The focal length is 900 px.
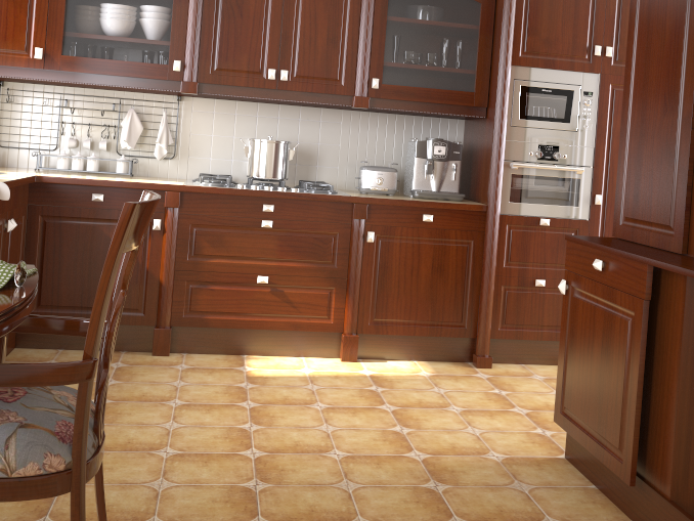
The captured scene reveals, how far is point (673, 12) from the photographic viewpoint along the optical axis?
110 inches

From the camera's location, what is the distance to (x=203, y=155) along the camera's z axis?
16.1ft

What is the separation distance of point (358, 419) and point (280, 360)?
0.94 metres

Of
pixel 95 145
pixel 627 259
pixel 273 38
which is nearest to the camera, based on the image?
pixel 627 259

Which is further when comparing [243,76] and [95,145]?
[95,145]

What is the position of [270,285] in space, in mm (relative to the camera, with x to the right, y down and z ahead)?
(-369, 115, 4471)

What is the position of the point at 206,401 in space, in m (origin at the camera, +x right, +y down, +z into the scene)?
(-0.56, 0.55, 3.71)

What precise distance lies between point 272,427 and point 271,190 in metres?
1.33

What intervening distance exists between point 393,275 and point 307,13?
1.38m

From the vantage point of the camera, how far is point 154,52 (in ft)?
14.3

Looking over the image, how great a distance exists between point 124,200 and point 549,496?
7.93 feet

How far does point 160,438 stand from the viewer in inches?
128

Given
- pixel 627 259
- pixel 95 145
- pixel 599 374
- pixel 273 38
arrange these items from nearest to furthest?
pixel 627 259 → pixel 599 374 → pixel 273 38 → pixel 95 145

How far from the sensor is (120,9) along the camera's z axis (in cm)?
431

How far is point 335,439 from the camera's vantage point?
3.35 metres

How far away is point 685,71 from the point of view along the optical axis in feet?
8.97

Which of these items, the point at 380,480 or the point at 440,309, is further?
the point at 440,309

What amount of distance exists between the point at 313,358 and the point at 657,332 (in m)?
2.19

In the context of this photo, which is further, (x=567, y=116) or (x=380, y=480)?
(x=567, y=116)

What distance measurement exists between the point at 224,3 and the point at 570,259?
7.29 feet

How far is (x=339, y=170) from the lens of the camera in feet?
16.5

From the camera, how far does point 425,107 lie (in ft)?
15.1

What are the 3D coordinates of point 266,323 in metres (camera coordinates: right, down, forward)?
(-0.39, 0.30, 4.49)
